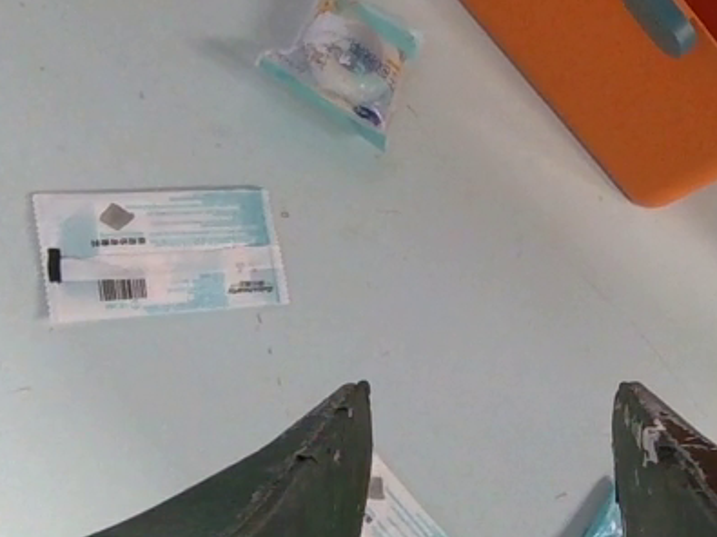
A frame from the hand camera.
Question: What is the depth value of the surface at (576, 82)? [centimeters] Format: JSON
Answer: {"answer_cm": 46.8}

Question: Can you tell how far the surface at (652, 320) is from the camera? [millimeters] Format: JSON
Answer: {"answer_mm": 478}

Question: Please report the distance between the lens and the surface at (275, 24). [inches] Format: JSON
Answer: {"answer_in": 17.4}

